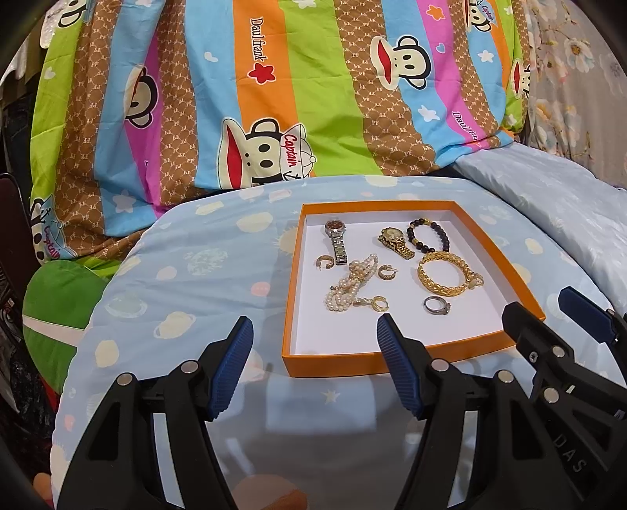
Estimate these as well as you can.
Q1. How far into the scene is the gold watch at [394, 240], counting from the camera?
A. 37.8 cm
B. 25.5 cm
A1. B.

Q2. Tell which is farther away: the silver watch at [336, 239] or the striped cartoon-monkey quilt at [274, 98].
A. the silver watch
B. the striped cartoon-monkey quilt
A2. B.

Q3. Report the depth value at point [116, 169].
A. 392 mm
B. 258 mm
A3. A.

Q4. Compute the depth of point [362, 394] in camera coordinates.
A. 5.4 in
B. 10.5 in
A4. A.

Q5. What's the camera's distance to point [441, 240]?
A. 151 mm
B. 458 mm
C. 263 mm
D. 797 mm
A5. C.

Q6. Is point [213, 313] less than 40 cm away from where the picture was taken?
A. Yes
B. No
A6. A.

